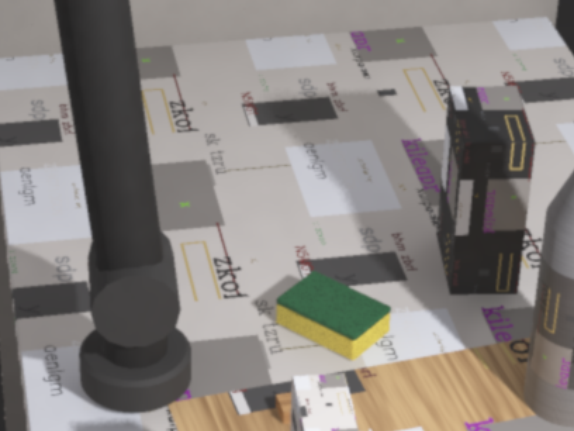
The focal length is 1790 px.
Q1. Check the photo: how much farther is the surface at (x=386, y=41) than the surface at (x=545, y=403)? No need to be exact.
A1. ~2 ft

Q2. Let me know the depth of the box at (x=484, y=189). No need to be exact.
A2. ~5 ft

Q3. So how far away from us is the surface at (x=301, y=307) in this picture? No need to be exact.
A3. ~5 ft

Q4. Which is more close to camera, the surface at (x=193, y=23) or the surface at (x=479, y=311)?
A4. the surface at (x=479, y=311)

